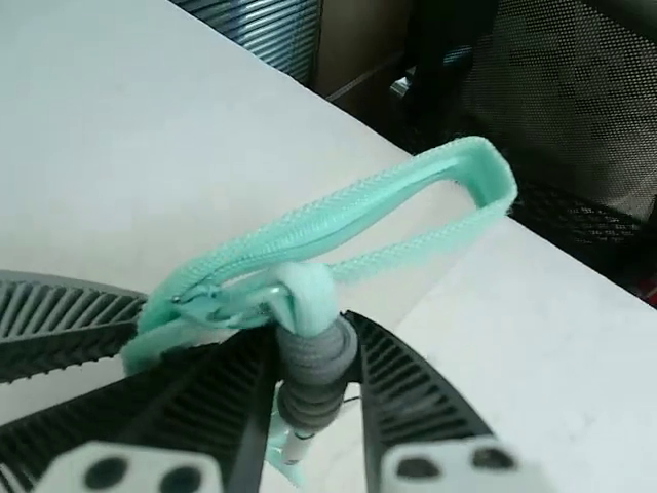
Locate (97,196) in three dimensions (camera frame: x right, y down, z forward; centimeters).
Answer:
(-18.2, -3.8, 35.0)

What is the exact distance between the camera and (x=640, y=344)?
1.309 ft

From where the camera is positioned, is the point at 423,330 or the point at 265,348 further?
the point at 423,330

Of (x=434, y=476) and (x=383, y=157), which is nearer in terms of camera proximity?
(x=434, y=476)

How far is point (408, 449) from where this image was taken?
79mm

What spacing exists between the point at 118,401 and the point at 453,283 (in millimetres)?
322

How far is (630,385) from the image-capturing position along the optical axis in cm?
37.5

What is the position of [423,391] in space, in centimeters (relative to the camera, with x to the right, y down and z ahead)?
(1.8, 3.0, 9.7)

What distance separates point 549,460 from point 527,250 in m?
0.18

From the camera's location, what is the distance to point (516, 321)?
1.242 ft

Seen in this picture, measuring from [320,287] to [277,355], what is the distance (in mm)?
22

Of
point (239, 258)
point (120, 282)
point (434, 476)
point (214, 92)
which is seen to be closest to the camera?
point (434, 476)

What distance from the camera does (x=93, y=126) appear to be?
0.39 meters

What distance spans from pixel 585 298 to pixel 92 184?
0.42 m

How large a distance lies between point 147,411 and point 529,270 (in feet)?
1.26

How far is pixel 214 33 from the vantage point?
49.5 centimetres

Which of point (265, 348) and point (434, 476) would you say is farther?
point (265, 348)

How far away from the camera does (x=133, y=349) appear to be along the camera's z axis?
114 millimetres

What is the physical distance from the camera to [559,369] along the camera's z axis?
0.36m

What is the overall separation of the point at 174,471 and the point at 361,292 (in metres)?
0.29

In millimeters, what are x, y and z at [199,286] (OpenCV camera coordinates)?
(-33, 9, 109)

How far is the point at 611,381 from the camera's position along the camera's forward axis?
1.220ft

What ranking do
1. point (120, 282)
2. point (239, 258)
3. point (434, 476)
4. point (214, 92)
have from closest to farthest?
1. point (434, 476)
2. point (239, 258)
3. point (120, 282)
4. point (214, 92)
